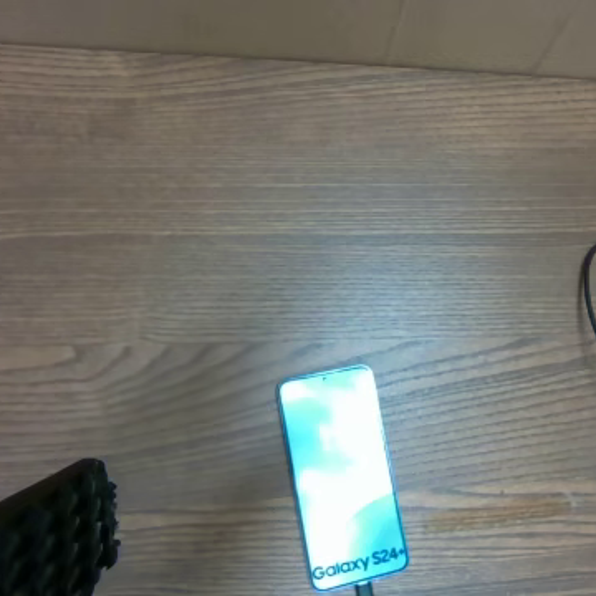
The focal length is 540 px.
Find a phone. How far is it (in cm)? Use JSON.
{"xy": [330, 403], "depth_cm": 42.2}
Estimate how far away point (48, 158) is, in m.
0.433
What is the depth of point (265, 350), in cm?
43.0
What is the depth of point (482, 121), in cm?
50.5
